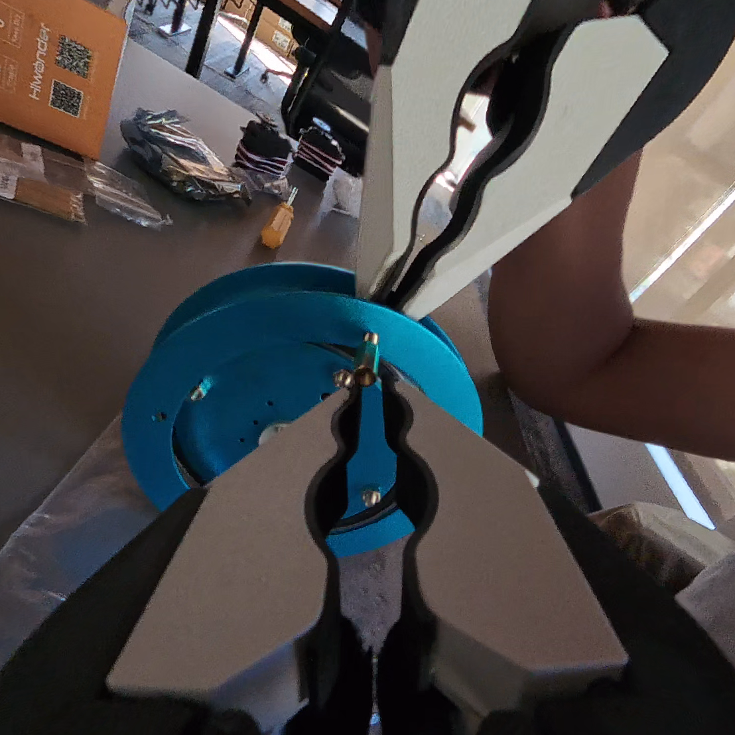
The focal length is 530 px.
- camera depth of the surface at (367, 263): 160 millimetres
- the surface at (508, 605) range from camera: 70 millimetres
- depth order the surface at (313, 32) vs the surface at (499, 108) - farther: the surface at (313, 32)
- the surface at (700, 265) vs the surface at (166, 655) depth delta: 2456 millimetres
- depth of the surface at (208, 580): 74 millimetres
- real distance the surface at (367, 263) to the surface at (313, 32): 2475 millimetres
